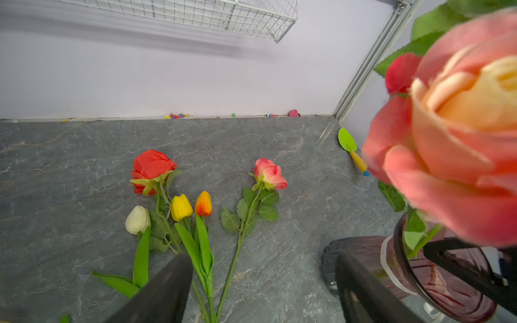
> Determine the axial distance between the fingertips and the red rose at (x=153, y=164). Measure in mm.
Approximately 251 mm.
> By how much should the gripper move forward to bring its tips level with the yellow tulip at (x=180, y=205) (mm)?
Approximately 201 mm.
> Quick one: lateral offset from the jaws to the yellow tulip at (x=180, y=205) (mm)?
Left by 149 mm.
> Is the red rose at (x=153, y=164) sitting left or right of the fingertips?
Left.
